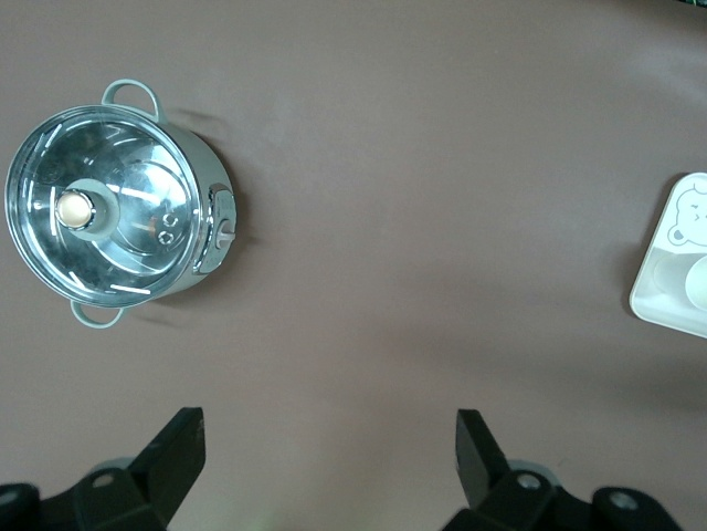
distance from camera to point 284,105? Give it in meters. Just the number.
0.615

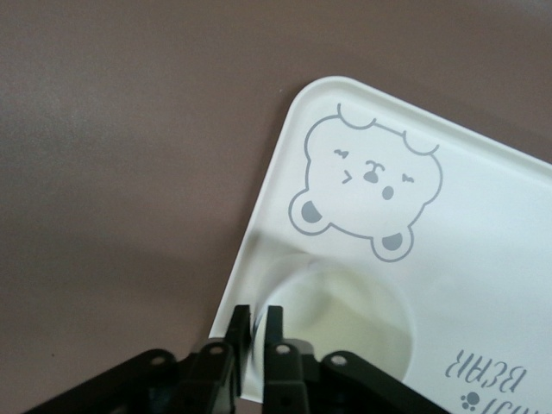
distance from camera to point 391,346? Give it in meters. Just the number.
0.225

